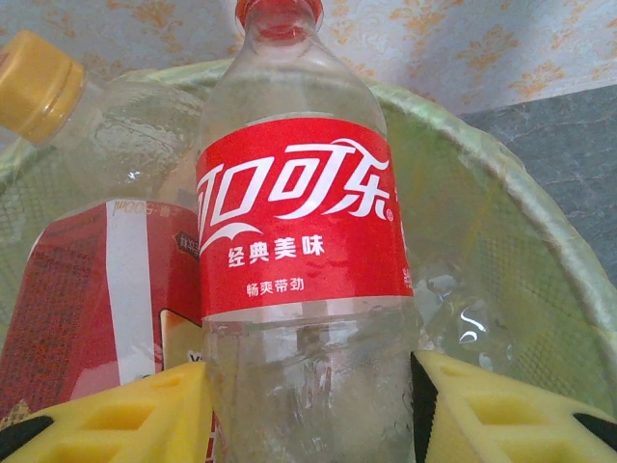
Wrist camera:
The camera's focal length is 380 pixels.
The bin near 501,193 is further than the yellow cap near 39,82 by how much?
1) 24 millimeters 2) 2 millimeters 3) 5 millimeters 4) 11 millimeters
1) 24 millimeters

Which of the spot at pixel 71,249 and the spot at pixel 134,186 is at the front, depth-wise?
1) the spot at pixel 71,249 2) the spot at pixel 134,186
1) the spot at pixel 71,249

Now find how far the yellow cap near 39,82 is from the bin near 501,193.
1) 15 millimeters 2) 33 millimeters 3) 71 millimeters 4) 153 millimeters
4) 153 millimeters

